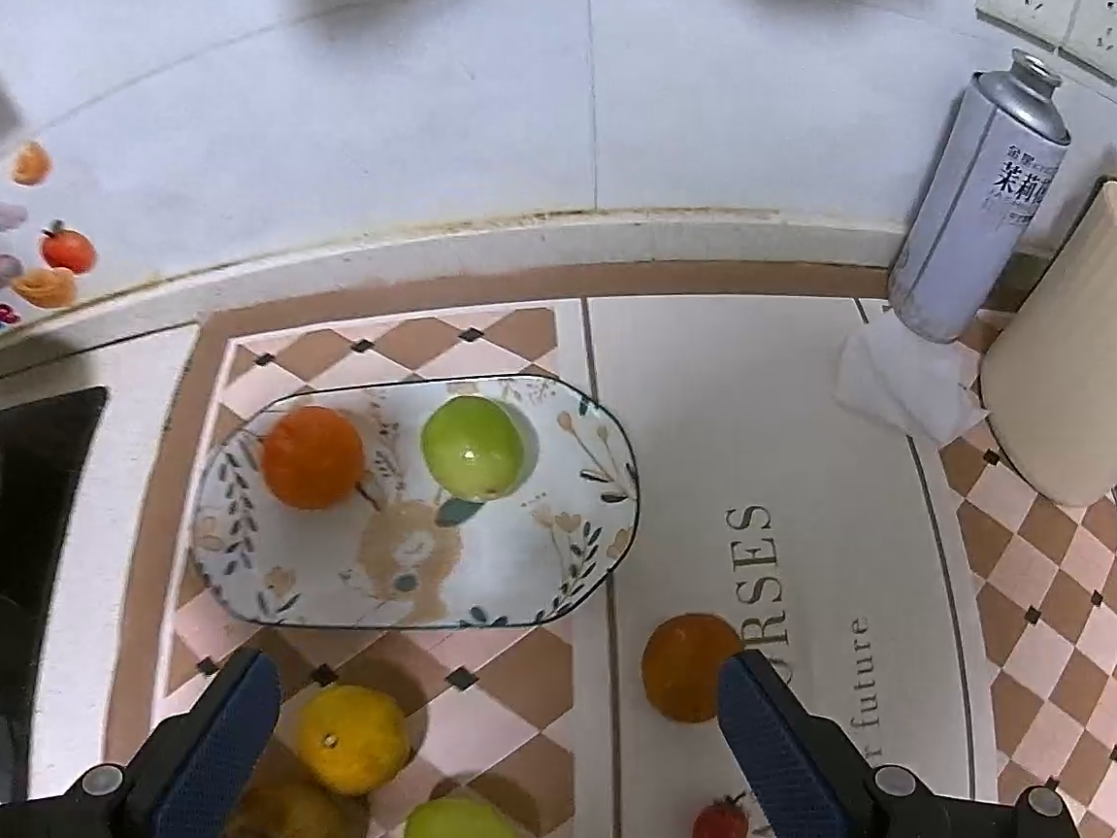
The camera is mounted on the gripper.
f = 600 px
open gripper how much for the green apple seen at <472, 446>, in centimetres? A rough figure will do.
It's about 5 centimetres across.
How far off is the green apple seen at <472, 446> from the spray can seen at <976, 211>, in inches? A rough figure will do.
My estimate is 15 inches.
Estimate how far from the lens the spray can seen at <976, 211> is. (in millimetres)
Roughly 266 millimetres.
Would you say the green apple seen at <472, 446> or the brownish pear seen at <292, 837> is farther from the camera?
The green apple.
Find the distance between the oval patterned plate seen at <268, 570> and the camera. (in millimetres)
Looks like 352 millimetres.
